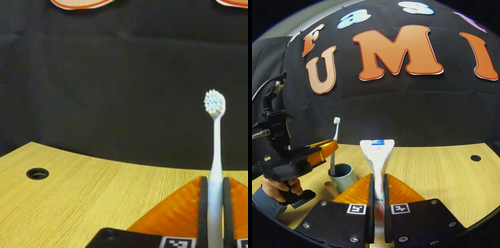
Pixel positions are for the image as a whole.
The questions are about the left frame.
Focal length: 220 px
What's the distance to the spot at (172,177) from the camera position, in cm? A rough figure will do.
~49 centimetres
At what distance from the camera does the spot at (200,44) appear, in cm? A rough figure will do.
~38 centimetres
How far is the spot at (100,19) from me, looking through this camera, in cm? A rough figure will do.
~43 centimetres
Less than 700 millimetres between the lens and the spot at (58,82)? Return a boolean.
true
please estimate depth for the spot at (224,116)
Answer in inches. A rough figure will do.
~17 inches
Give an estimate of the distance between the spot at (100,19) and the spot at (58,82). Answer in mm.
~206 millimetres
